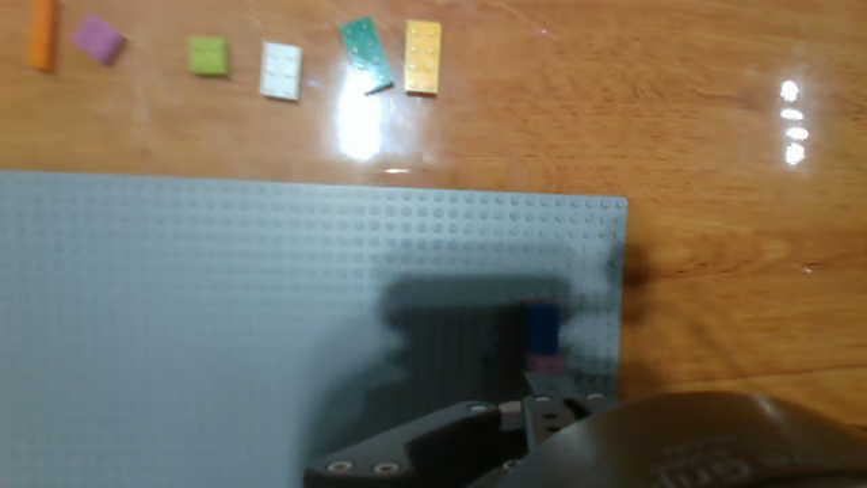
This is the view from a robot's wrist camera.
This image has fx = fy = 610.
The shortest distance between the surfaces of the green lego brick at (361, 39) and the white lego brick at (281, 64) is 2.0 cm.
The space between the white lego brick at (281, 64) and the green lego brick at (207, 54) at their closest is 1.5 cm.
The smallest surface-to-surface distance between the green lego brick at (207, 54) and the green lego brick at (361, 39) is 5.3 cm.
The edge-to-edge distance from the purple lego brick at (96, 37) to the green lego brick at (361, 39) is 9.9 cm.
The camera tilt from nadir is 8°.
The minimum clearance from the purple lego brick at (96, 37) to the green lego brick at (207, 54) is 3.0 cm.
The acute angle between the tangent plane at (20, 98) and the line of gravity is 90°.
